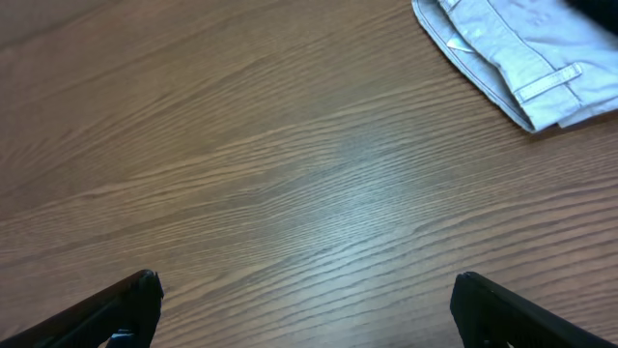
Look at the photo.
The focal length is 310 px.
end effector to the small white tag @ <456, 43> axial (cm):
32.0
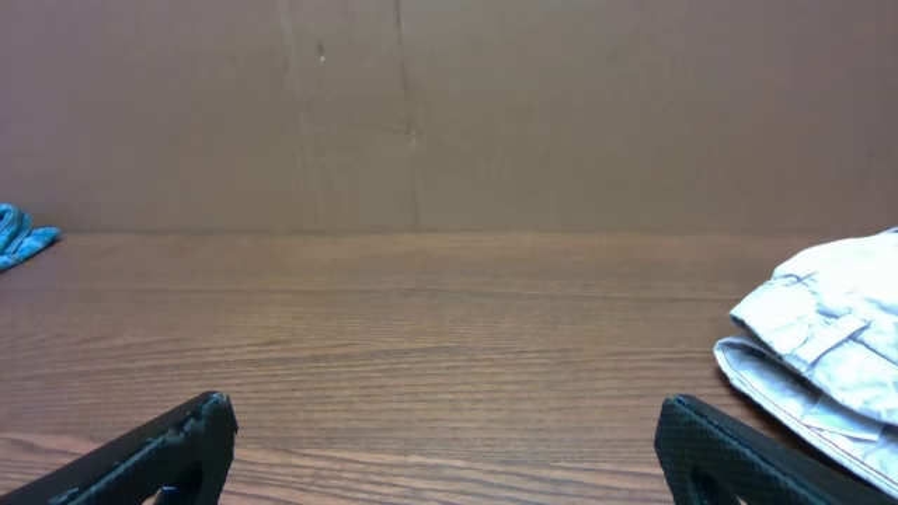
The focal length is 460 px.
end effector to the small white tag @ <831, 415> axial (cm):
14.0
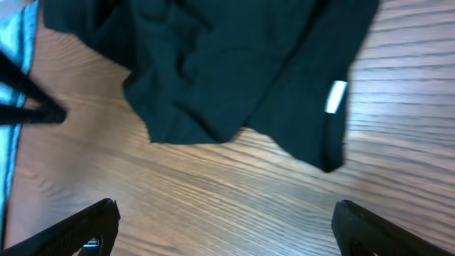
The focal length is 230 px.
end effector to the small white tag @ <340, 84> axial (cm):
11.8
